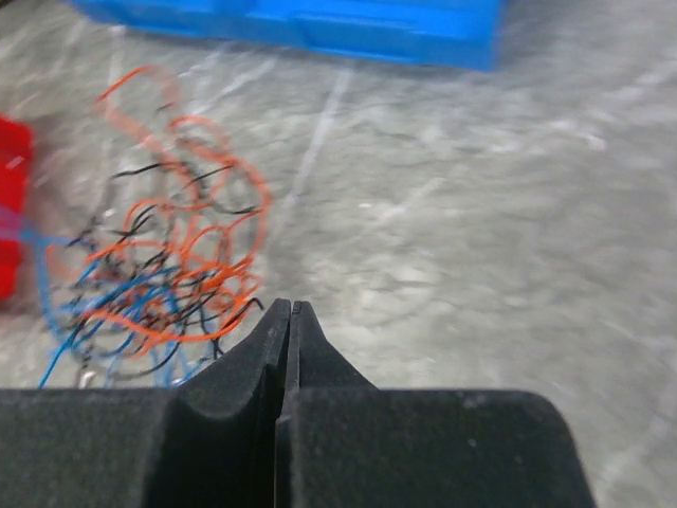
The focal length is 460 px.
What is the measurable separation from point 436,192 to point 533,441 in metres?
0.254

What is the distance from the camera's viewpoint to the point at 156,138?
13.44 inches

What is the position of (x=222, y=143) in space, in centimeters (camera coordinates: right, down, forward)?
(-8.3, -7.9, 32.4)

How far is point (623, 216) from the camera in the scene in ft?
0.814

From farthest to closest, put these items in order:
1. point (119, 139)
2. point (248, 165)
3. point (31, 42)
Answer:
point (31, 42), point (119, 139), point (248, 165)

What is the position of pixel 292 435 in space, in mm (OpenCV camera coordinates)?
(-3, 12, 31)

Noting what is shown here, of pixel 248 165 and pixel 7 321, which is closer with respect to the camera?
pixel 248 165

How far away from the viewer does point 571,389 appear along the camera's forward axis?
0.795 ft

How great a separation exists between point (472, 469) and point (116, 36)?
1.433ft

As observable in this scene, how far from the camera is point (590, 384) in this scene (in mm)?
241

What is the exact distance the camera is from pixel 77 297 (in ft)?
1.113

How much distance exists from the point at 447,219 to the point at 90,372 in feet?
0.900

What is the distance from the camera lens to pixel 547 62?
27.1 cm

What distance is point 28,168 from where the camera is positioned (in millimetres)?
375

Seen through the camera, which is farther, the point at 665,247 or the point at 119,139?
the point at 119,139

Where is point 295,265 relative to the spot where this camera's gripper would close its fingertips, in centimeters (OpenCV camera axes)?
(-1.2, -1.1, 14.6)

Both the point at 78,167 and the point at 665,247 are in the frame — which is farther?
the point at 78,167

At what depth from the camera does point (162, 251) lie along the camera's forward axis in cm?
32.4

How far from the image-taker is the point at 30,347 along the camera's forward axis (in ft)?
1.134

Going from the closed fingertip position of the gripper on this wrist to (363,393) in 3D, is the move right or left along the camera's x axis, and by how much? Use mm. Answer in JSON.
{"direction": "right", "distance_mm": 17}

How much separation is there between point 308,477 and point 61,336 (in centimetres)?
37.8

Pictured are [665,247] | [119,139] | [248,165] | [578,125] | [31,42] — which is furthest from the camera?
[31,42]

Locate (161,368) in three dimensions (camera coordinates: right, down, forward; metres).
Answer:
(-0.123, 0.079, 0.310)

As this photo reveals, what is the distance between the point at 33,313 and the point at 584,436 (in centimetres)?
38.7

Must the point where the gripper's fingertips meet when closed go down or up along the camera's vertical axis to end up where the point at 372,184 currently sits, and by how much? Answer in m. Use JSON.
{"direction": "up", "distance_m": 0.061}

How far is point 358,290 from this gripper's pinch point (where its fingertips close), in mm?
135

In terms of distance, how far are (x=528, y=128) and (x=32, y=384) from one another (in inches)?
15.50
